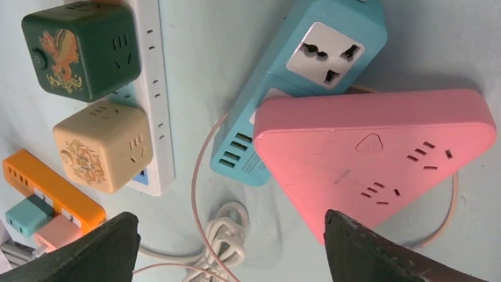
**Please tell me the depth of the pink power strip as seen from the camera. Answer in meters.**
Approx. 0.225 meters

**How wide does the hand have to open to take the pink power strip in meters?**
Approx. 0.116 meters

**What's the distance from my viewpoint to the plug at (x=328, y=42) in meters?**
Approx. 0.210 meters

